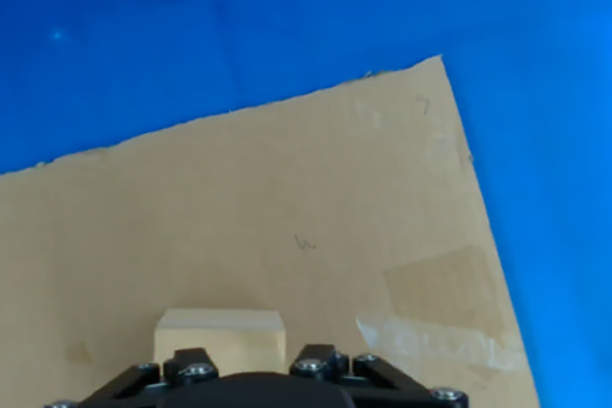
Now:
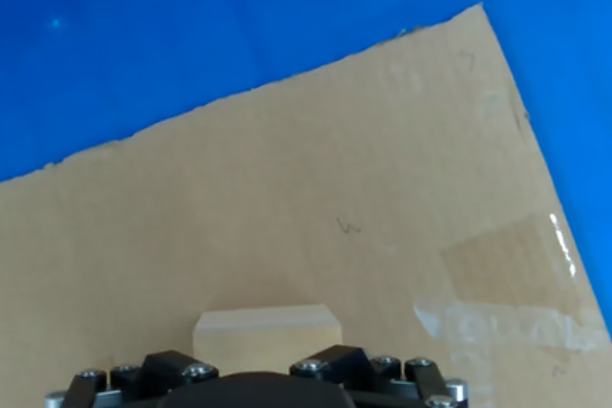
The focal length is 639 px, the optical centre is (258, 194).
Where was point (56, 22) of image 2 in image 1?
[56, 34]
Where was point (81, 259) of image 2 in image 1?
[62, 252]
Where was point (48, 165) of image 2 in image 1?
[40, 164]
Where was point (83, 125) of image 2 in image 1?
[74, 131]
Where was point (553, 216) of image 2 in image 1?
[486, 249]
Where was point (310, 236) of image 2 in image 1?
[269, 249]
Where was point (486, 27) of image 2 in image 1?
[442, 77]
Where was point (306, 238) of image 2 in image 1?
[265, 249]
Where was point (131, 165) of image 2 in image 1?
[114, 171]
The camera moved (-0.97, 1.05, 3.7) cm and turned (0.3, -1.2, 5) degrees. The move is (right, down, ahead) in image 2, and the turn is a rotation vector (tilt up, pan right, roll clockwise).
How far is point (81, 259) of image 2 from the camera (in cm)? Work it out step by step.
Same point in image 1: (62, 252)
Lens distortion: small
Corrected for the turn = (62, 252) rotated by (-0.3, 1.2, -5) degrees = (82, 271)
Disparity in y = 271 − 259 = 12 px
Pixels from centre = 271 − 194 = 77 px
Depth = (focal length × move down − pixels from centre × move ahead) / disparity = (639 × 1.05 − 77 × 3.7) / 12 = (670.95 − 284.9) / 12 = 386.05 / 12 = 32.2 cm
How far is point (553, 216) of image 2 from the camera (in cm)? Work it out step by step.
Same point in image 1: (486, 249)
Lens distortion: small
Corrected for the turn = (486, 249) rotated by (-0.3, 1.2, -5) degrees = (505, 232)
Disparity in x = 505 − 553 = -48 px
Pixels from centre = 505 − 258 = 247 px
Depth = (focal length × move right − pixels from centre × move ahead) / disparity = (639 × (-0.97) − 247 × 3.7) / (-48) = (-619.83 − 913.9) / (-48) = -1533.73 / (-48) = 32.0 cm
